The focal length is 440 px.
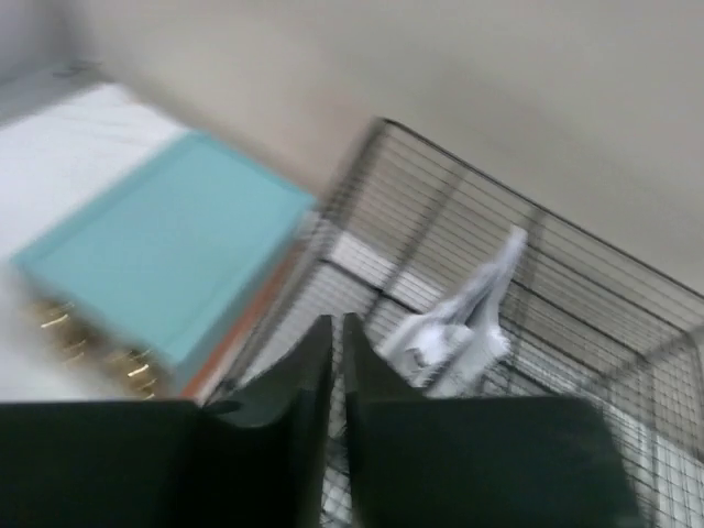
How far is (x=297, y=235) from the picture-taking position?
19.12 inches

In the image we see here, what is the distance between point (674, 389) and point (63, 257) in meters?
0.715

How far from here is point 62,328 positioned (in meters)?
0.361

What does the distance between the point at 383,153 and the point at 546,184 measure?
0.203 metres

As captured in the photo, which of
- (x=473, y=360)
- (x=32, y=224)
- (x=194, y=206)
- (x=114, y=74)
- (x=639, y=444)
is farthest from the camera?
(x=114, y=74)

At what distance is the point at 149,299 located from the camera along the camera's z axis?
0.357 metres

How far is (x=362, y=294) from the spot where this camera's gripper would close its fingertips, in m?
0.457

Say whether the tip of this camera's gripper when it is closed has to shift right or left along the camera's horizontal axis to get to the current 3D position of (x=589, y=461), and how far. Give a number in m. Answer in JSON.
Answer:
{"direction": "right", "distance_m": 0.022}

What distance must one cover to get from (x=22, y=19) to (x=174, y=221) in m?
0.539

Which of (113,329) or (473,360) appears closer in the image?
(473,360)

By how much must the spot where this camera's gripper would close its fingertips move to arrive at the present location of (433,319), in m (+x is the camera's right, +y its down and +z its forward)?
(0.059, 0.016, 0.146)

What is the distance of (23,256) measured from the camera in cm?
34.4

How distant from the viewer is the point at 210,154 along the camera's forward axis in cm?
46.8

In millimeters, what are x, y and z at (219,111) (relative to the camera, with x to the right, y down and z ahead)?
(-205, -237, 660)

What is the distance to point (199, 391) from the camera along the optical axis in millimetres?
457

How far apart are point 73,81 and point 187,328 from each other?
0.569 metres

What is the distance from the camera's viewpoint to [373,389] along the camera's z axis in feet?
0.271

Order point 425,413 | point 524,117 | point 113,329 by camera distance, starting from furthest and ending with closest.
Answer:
point 524,117
point 113,329
point 425,413

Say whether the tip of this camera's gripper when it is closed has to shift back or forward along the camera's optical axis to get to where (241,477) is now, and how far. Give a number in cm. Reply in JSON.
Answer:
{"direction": "back", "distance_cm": 10.8}

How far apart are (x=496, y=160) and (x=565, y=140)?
0.076 meters

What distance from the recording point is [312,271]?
597 mm

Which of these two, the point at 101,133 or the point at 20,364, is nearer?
the point at 20,364

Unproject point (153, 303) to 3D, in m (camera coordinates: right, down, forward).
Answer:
(-0.165, 0.030, 0.356)

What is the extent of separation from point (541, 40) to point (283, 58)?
0.307 meters

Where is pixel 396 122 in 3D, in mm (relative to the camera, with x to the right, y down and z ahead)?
(51, -173, 520)

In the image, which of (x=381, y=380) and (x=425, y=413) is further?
(x=381, y=380)

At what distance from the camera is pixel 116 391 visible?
1.452 ft
